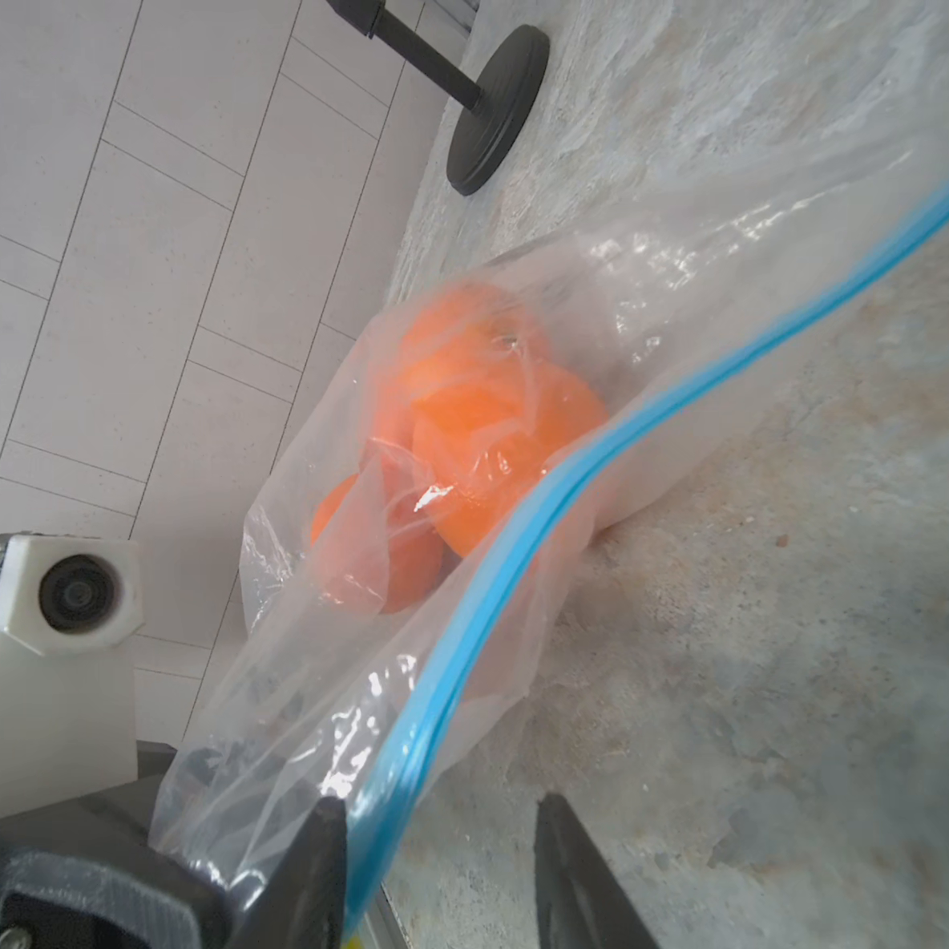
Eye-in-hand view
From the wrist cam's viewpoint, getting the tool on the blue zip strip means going up.
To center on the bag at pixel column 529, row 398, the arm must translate right.
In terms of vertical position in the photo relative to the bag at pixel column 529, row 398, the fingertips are further down.
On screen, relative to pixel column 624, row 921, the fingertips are higher.
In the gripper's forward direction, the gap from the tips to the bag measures 12 cm.
